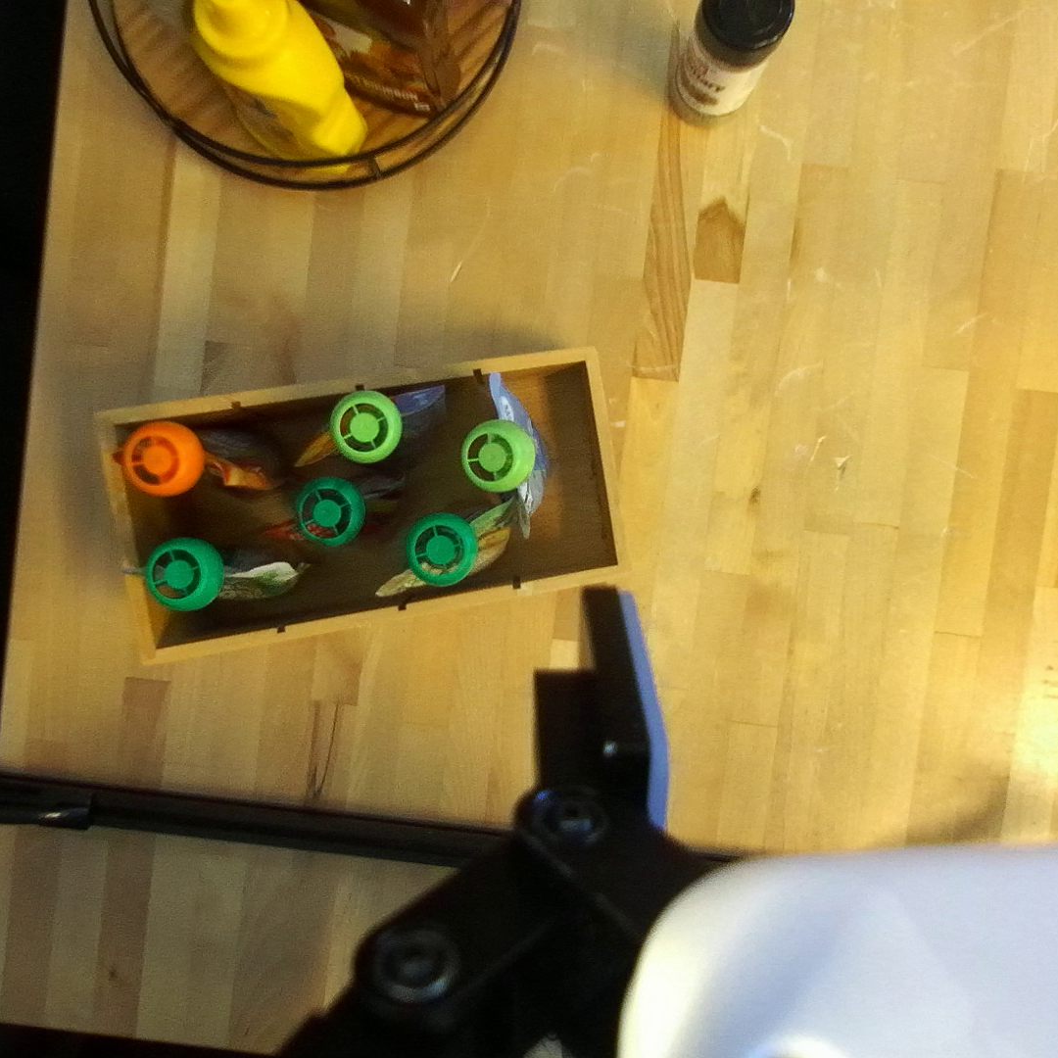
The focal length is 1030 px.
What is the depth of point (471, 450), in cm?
46.0
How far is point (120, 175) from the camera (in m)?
0.610
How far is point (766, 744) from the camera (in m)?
0.621
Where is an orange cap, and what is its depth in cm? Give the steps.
Location: (164, 460)
Opposite edges: (130, 434), (195, 482)
Apparent size = sqrt((195 - 130)**2 + (482 - 434)**2) = 81 px
Actual size ~ 3.4 cm
Distance from the camera = focal length * actual size / apparent size = 1030 * 3.4 / 81 = 43.2 cm
